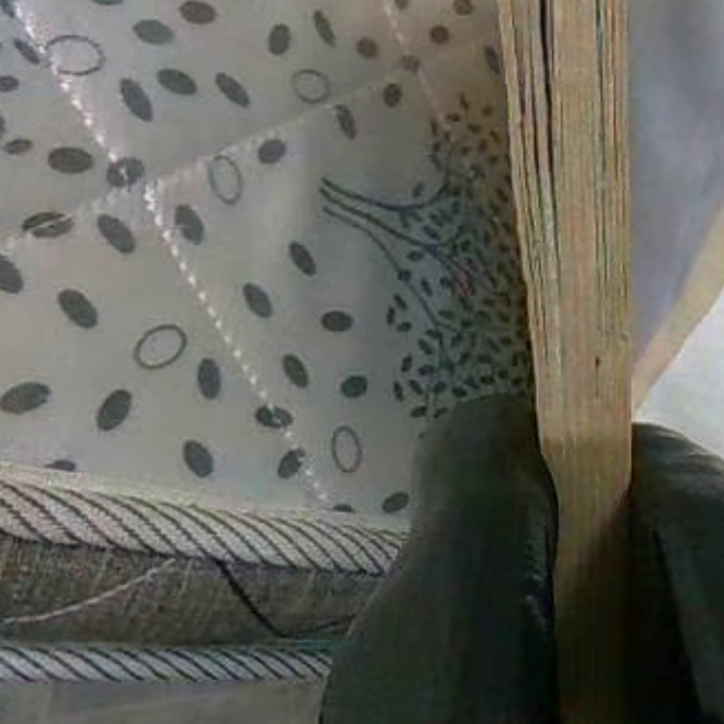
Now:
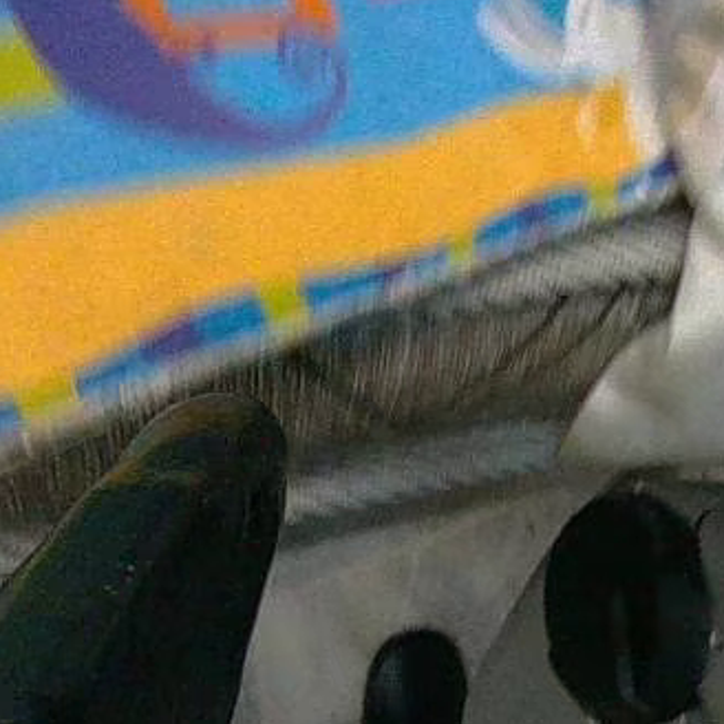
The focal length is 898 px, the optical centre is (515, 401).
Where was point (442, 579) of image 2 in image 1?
out of view
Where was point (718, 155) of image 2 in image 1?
hidden
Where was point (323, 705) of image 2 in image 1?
out of view
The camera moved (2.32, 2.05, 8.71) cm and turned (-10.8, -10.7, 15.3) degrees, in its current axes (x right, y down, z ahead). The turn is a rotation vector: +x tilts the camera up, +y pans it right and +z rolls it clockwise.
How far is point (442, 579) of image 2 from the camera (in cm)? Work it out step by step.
Match in image 1: out of view, so can't triangulate
Estimated depth ~ 63.7 cm
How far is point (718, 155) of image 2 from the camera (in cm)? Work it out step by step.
Match in image 1: hidden, so can't triangulate
Estimated depth ~ 15.0 cm
